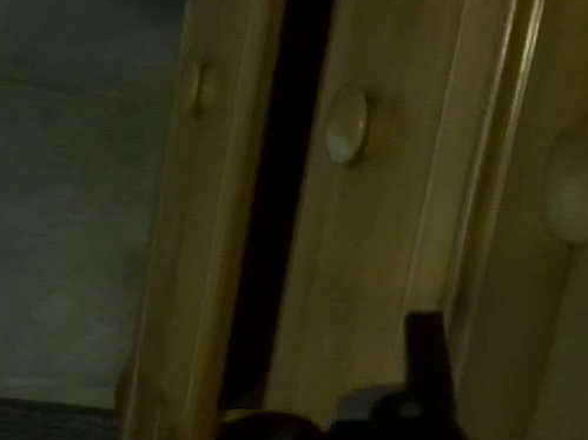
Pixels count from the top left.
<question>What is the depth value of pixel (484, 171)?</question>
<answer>38.9 cm.</answer>
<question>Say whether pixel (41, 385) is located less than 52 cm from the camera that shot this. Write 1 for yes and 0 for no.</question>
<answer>0</answer>
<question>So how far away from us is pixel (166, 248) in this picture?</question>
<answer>79.4 cm.</answer>
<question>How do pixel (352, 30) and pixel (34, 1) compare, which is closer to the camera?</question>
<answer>Pixel (352, 30).</answer>
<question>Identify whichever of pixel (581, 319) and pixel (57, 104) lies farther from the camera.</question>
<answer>Pixel (57, 104).</answer>
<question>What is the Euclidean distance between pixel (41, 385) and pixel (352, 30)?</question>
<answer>59.1 cm.</answer>
